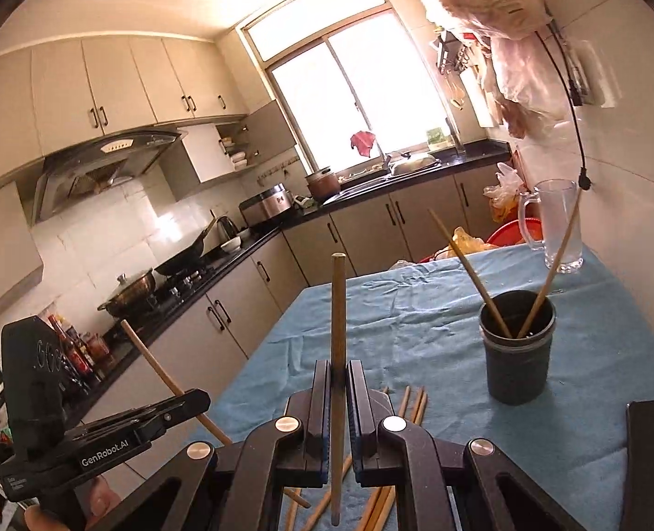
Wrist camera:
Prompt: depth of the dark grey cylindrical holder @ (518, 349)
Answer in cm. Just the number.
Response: 20.2

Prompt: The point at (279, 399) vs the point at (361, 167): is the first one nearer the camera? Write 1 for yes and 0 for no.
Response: 1

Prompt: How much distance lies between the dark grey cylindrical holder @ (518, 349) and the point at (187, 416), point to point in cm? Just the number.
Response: 27.5

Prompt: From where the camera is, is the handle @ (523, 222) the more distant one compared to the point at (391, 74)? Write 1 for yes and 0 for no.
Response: 0

